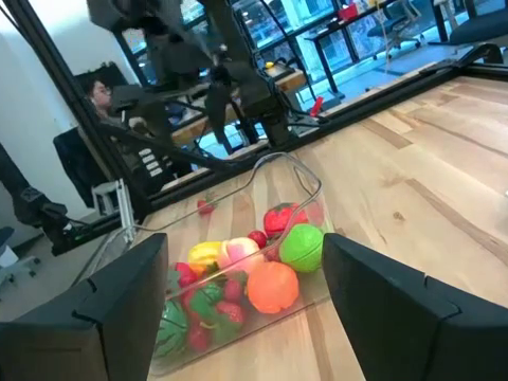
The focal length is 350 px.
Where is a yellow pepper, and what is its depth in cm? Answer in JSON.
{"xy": [203, 254], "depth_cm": 37.3}
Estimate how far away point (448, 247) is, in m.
0.316
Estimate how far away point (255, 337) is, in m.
0.330
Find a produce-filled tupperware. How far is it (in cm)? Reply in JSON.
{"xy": [240, 285], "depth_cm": 30.9}
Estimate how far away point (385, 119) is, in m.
0.658
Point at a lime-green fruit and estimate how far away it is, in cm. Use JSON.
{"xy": [302, 243], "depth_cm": 30.5}
